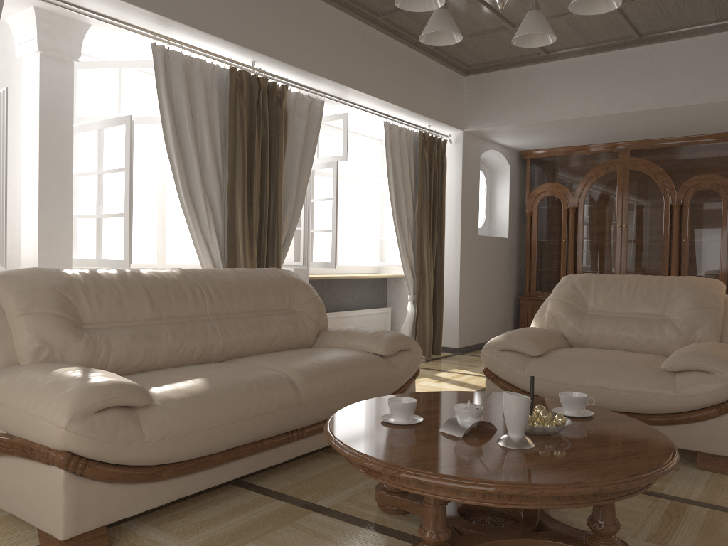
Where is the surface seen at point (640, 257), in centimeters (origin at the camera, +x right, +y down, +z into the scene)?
(300, -17, 683)

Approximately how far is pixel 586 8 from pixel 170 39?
8.19ft

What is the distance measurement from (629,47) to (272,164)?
3369 millimetres

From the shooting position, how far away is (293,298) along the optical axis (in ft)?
11.9

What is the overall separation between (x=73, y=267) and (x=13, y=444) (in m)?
2.36

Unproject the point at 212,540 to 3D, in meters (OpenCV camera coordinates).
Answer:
(-0.51, 0.90, 2.13)

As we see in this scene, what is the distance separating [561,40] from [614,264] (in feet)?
8.75

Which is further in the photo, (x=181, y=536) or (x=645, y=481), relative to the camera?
(x=181, y=536)

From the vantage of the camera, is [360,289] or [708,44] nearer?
[708,44]

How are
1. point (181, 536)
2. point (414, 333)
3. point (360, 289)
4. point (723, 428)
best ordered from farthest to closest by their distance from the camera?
point (360, 289) > point (414, 333) > point (723, 428) > point (181, 536)

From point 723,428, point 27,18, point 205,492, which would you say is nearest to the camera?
point 205,492

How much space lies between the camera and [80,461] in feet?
6.39

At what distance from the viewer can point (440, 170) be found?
6.35 meters

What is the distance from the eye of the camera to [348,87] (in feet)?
16.2

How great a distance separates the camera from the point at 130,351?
8.65ft

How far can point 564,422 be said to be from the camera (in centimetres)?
205

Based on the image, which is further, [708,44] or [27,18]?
[708,44]

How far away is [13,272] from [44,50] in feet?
5.30

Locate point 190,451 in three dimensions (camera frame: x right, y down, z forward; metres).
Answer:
(-0.62, 0.64, 2.26)

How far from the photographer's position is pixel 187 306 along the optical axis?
3.00m

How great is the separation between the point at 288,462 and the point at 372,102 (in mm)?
3384

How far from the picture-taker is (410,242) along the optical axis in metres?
6.02

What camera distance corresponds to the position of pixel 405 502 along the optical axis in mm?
2321
